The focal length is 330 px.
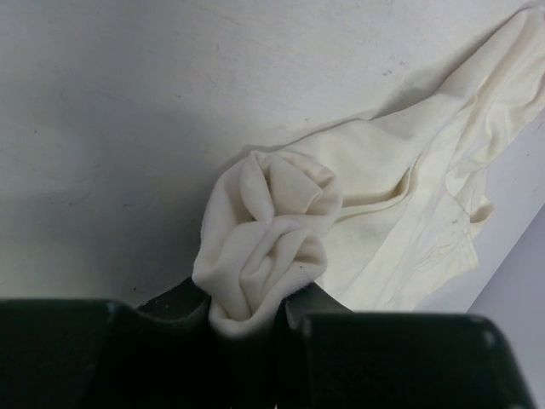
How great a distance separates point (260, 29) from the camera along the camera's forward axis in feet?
0.341

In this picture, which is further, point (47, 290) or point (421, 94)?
point (421, 94)

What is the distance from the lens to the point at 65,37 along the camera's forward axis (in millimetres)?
77

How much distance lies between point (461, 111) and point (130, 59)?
0.183 metres

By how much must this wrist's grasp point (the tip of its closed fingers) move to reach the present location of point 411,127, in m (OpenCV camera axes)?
(0.078, -0.058, 0.020)

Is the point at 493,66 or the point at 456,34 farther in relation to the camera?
the point at 493,66

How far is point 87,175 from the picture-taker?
0.315ft

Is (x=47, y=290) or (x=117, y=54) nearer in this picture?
(x=117, y=54)

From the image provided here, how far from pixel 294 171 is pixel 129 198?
6.1cm

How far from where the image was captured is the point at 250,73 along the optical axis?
0.110m

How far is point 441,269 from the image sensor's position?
33.2 centimetres

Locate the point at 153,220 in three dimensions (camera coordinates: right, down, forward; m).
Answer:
(-0.041, 0.005, 0.117)

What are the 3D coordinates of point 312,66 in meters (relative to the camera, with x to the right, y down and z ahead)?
(0.016, -0.052, 0.123)

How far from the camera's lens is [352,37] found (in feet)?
0.417

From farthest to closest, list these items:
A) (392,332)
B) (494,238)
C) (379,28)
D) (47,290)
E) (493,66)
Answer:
(494,238) > (493,66) > (379,28) > (47,290) > (392,332)

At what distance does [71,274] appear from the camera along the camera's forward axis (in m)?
0.109

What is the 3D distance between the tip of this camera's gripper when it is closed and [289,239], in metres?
0.045

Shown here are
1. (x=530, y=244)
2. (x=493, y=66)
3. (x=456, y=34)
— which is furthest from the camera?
(x=530, y=244)

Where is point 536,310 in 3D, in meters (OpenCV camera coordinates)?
(0.511, 0.200, 0.636)

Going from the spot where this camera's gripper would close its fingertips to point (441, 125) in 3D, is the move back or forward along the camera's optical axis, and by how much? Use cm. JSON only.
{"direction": "forward", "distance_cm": 2.9}

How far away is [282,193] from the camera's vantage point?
0.127m

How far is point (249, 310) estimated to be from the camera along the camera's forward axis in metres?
0.096

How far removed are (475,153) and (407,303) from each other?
0.547 feet

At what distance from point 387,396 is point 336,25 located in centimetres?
12.3

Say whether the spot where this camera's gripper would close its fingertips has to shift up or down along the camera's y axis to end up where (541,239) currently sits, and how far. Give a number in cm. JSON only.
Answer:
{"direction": "down", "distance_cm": 4.4}

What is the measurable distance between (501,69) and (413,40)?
0.090 meters

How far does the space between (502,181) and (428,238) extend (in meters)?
0.142
